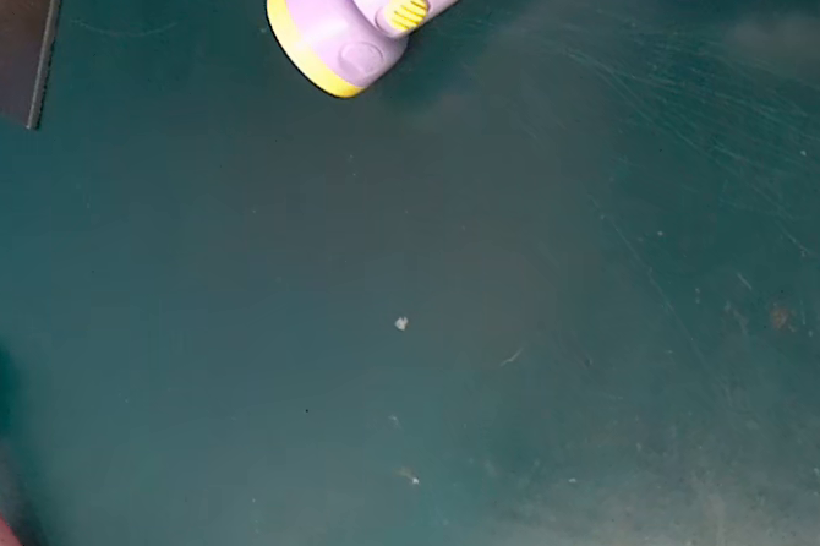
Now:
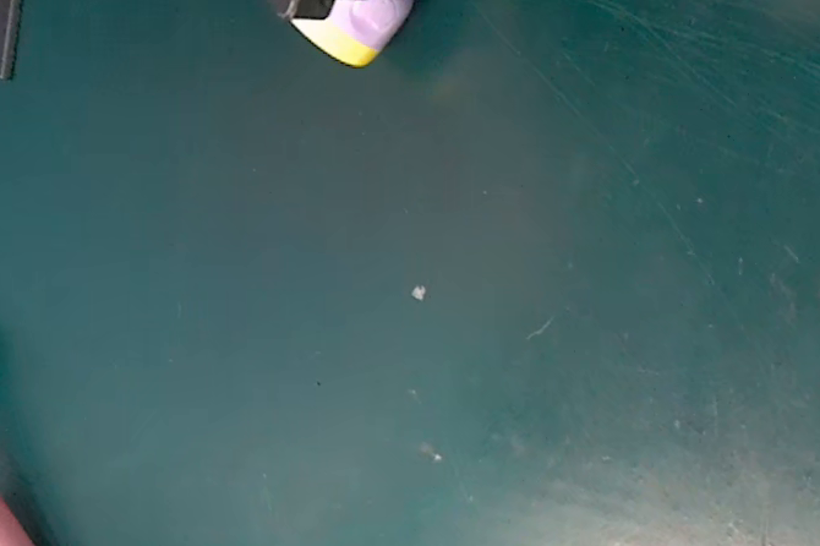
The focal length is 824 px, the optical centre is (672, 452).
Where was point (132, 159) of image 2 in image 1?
[143, 203]
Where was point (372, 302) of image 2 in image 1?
[358, 334]
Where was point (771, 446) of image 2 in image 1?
[726, 466]
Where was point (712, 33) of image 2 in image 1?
[671, 80]
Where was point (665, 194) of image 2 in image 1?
[628, 228]
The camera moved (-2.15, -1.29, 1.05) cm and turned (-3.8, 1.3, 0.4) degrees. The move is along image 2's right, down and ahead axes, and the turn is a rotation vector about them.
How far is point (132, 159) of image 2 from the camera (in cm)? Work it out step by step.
Same point in image 1: (143, 203)
Lens distortion: small, but non-square pixels can throw off triangulation
Depth ≈ 39.0 cm
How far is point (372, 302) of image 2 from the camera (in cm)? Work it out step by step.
Same point in image 1: (358, 334)
Lens distortion: small, but non-square pixels can throw off triangulation
Depth ≈ 34.3 cm
